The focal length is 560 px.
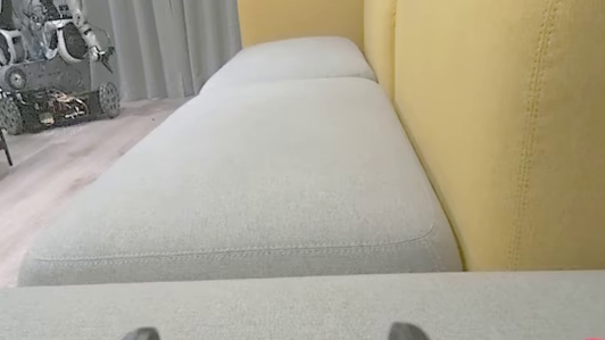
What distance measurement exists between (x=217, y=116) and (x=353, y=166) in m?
0.470

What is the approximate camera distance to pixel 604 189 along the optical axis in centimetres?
54.2

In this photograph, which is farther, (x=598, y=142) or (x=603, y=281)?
(x=598, y=142)

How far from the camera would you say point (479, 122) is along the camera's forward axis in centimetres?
64.7

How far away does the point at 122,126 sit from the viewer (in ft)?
10.251

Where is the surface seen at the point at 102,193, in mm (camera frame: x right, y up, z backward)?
(-288, -33, -807)

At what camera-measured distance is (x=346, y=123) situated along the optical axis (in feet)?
3.488

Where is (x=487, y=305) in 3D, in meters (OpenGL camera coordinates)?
(0.136, -0.099, -0.410)

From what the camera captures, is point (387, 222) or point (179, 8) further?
point (179, 8)

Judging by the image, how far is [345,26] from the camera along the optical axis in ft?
9.361

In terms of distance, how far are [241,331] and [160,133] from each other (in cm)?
83.4

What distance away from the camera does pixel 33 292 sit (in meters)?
0.504

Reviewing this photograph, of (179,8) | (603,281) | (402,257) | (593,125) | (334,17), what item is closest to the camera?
(603,281)

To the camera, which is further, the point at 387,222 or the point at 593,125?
the point at 387,222

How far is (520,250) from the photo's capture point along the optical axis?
1.929ft

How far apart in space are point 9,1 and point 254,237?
3.548 metres

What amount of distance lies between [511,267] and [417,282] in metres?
0.187

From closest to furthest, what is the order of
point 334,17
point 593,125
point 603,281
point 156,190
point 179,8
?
1. point 603,281
2. point 593,125
3. point 156,190
4. point 334,17
5. point 179,8

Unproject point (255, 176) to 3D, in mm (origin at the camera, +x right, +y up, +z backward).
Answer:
(-65, -10, -787)

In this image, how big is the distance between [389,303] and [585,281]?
16.5 centimetres

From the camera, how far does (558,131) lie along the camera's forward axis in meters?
0.542

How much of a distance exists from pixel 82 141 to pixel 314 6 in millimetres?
1312

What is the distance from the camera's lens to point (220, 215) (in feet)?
2.290
